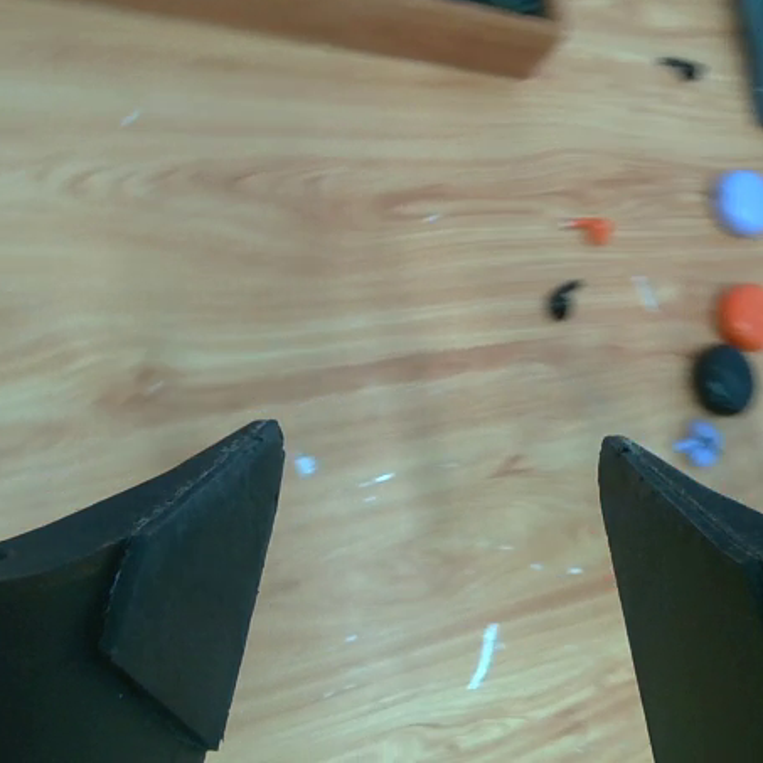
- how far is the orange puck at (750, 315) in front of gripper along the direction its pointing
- 237 mm
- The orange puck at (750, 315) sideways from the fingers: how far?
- 208 mm to the right
